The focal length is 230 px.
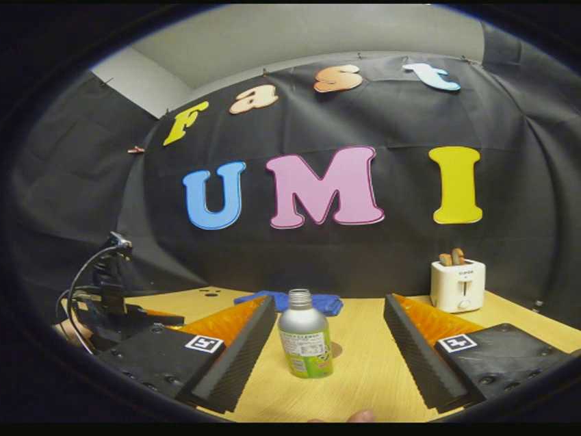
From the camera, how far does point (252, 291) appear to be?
0.879m

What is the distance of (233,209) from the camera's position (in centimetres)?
91.6

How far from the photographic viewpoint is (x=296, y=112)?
2.830 feet

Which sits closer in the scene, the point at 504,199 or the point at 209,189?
the point at 504,199

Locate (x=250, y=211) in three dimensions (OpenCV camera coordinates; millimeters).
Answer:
(-159, -34, 894)

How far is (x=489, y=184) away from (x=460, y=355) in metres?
0.860

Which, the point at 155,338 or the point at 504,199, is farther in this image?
the point at 504,199

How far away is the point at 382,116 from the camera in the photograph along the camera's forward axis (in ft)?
2.415

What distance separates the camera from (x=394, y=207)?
0.703 metres

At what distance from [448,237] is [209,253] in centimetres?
96.2

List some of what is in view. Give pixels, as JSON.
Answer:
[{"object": "water bottle", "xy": [304, 335]}]

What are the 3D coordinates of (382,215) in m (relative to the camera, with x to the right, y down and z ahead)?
(0.310, -0.012, 0.715)

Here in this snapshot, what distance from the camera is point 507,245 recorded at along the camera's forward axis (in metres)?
0.530

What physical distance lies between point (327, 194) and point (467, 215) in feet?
1.690

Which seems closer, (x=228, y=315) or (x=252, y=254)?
(x=228, y=315)

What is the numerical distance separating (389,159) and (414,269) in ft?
1.469

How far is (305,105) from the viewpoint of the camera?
853 millimetres

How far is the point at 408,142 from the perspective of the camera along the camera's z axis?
0.695 meters
